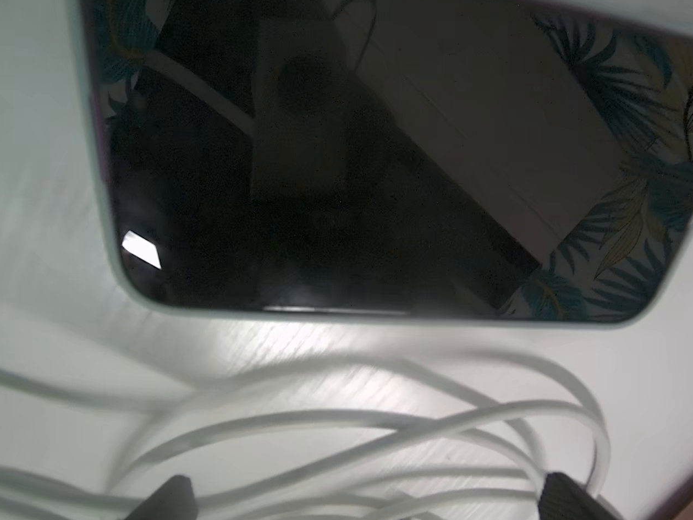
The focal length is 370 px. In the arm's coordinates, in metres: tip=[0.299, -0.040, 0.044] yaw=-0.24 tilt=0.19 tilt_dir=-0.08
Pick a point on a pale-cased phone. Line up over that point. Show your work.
Pale-cased phone: at (409, 138)
Going straight down, the gripper lands at: (351, 410)
Gap right in the picture ≈ 0.015 m
Gap up in the picture ≈ 0.077 m
Picture right, in the arm's axes = (cos(yaw), sin(yaw)) = (cos(-0.24), sin(-0.24)) = (0.971, -0.238)
Picture up, in the arm's axes = (-sin(yaw), cos(yaw)) = (0.238, 0.971)
Move = gap right × picture right + gap up × picture up = 0.015 × (0.971, -0.238) + 0.077 × (0.238, 0.971) = (0.033, 0.071) m
New position = tip + move = (0.299, -0.040) + (0.033, 0.071) = (0.332, 0.031) m
Length of the move = √(0.033² + 0.071²) = 0.078 m
Lined up before moving (within 0.02 m)? 0.078 ≥ 0.02, so no
